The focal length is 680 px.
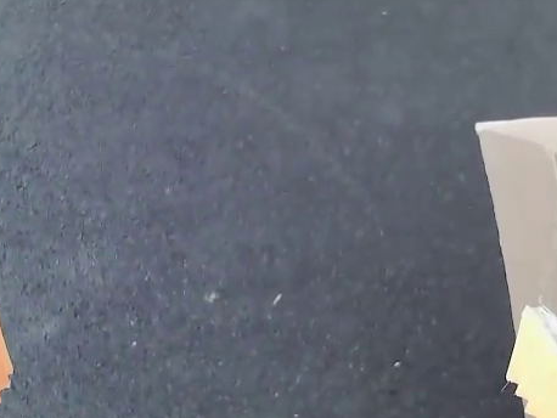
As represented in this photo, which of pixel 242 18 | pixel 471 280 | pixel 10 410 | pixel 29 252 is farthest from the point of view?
pixel 242 18

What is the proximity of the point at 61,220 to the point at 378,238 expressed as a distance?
0.133 m

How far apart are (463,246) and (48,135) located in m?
0.188

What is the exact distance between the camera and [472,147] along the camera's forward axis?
30.1cm

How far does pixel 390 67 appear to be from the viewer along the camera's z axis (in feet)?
1.013

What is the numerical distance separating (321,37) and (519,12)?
0.118 meters

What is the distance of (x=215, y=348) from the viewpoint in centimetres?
25.8

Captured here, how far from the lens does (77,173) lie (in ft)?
0.897

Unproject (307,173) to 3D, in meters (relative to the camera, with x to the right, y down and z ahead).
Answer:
(0.012, -0.015, 0.286)

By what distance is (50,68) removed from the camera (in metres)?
0.287

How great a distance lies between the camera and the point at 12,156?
0.272 metres

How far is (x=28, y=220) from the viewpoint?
264mm

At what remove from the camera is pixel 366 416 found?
25.7cm

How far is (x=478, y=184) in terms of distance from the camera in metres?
0.295

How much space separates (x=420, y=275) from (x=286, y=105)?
3.72 inches

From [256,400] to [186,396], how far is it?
1.07 inches

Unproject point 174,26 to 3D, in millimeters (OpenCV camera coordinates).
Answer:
(-48, -86, 302)

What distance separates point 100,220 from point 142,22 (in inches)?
3.87

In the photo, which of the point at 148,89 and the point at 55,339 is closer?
the point at 55,339

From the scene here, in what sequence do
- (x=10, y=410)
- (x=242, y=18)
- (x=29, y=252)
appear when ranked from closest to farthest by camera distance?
(x=10, y=410) → (x=29, y=252) → (x=242, y=18)

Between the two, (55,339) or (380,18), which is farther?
(380,18)

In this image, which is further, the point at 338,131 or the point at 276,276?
the point at 338,131

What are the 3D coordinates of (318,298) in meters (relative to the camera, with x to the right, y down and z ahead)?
(0.016, 0.036, 0.270)
